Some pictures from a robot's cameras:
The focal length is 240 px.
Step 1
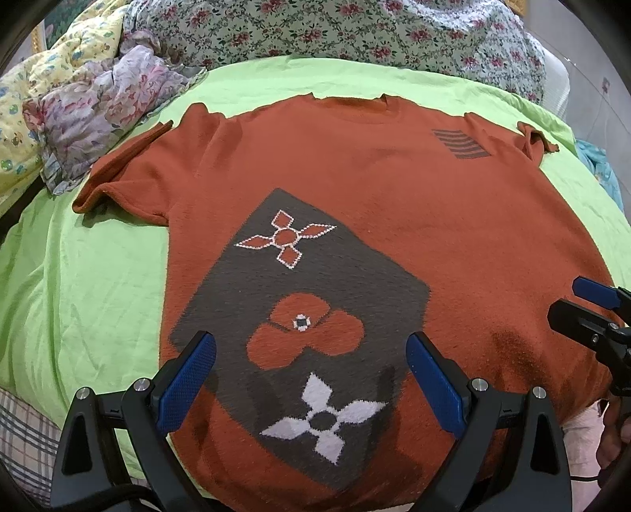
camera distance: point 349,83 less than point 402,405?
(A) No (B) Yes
A
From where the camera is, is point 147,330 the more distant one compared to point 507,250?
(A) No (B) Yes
A
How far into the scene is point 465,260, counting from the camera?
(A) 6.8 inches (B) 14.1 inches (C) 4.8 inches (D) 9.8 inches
A
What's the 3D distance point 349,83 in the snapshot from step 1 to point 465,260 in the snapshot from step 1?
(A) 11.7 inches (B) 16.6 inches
B
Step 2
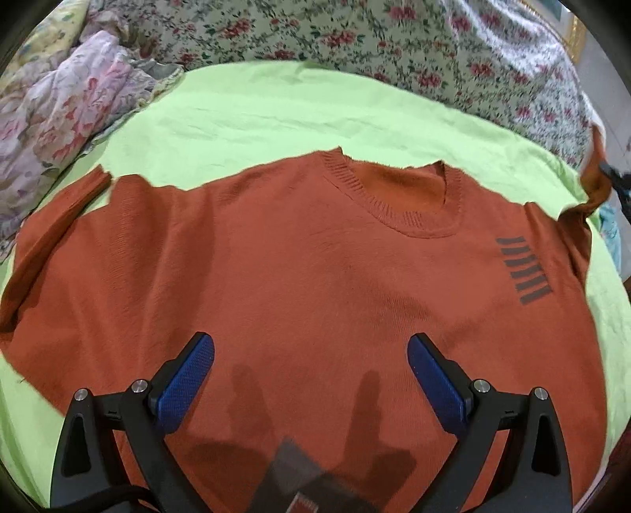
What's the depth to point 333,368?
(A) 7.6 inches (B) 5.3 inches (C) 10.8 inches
B
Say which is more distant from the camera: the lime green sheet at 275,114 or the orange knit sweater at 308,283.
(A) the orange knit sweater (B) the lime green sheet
B
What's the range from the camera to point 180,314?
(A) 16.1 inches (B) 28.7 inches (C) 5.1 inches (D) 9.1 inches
C
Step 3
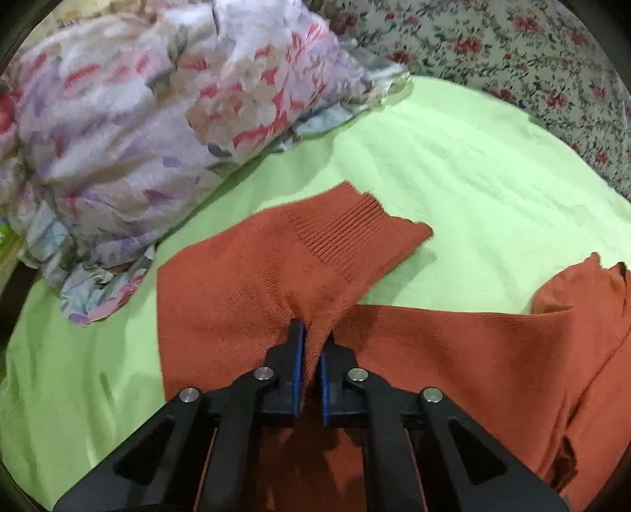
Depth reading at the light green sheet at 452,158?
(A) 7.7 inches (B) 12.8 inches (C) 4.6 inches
A
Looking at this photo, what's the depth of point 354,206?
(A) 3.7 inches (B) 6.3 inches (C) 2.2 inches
B
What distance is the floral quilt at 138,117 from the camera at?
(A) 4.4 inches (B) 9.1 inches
A
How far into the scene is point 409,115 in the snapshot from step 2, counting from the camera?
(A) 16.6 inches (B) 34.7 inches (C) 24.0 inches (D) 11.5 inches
D
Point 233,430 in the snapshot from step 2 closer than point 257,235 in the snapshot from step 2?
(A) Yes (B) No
A
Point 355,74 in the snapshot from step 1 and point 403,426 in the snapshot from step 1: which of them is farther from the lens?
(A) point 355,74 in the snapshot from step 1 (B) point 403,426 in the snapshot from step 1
A
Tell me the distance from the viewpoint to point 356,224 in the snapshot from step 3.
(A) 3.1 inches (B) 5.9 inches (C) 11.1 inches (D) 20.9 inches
B
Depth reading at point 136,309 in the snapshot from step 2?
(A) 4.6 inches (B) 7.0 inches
A
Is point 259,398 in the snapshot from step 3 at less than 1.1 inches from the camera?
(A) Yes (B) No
B
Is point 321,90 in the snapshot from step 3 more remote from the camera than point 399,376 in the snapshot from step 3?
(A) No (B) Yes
B
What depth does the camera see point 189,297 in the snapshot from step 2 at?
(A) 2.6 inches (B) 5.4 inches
B
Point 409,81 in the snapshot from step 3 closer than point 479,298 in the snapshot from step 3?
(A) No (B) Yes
A
